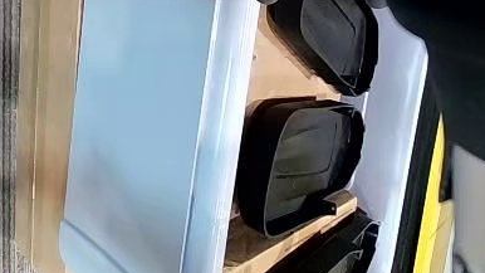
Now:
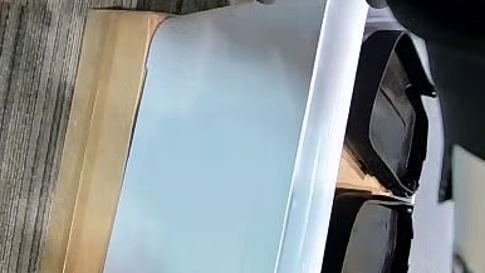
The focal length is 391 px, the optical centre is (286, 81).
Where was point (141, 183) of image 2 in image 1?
[95, 93]
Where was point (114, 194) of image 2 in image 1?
[73, 106]
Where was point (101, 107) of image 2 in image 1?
[51, 24]
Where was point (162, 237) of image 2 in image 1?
[117, 140]
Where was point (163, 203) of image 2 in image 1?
[116, 109]
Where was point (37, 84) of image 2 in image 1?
out of view
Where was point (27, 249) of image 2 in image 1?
out of view
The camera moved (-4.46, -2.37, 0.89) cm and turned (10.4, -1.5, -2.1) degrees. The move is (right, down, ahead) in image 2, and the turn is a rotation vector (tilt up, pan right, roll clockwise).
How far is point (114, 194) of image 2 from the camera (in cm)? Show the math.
Match in image 1: (73, 106)
Lens distortion: small
Corrected for the turn = (73, 106) rotated by (-10.4, 1.5, 2.1) degrees = (79, 170)
Parallax in x = 79 - 114 = -35 px
Pixels from centre = 79 - 286 = -207 px
Depth = (focal length × move right - pixels from centre × move ahead) / parallax = (391 × (-4.46) - (-207) × 0.89) / (-35) = (-1743.86 - (-184.23)) / (-35) = -1559.63 / (-35) = 44.6 cm
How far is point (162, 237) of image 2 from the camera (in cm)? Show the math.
Match in image 1: (117, 140)
Lens distortion: small
Corrected for the turn = (117, 140) rotated by (-10.4, 1.5, 2.1) degrees = (119, 208)
Parallax in x = 119 - 162 = -43 px
Pixels from centre = 119 - 286 = -167 px
Depth = (focal length × move right - pixels from centre × move ahead) / parallax = (391 × (-4.46) - (-167) × 0.89) / (-43) = (-1743.86 - (-148.63)) / (-43) = -1595.23 / (-43) = 37.1 cm
